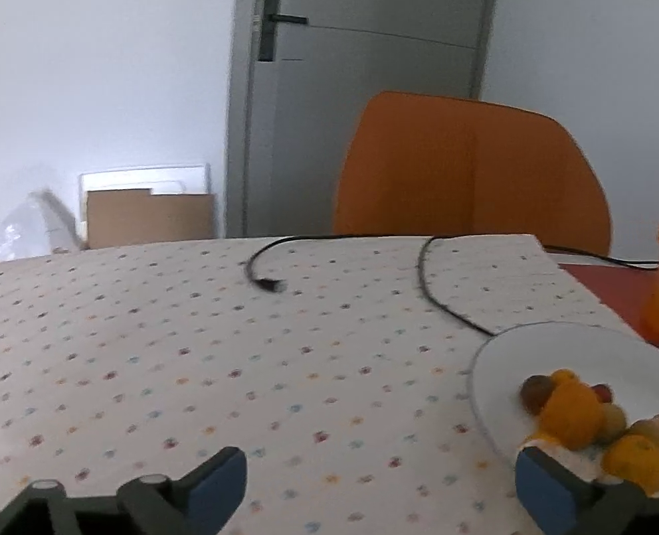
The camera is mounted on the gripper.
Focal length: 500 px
I want to know how far the point at (515, 181) is from the camera. A rough figure will do.
30 inches
I want to know how far the point at (40, 106) is from the camera. A rough figure will do.
56 inches
I want to know how far the point at (622, 221) is from the camera. A rough figure will do.
41 inches
I want to know how far the point at (6, 228) is from the camera. A rough figure will do.
53 inches
I want to know how far the point at (242, 70) is from the camera. A rough figure will do.
60 inches
I want to know how far the point at (633, 88) is from the camera. A rough figure will do.
38 inches
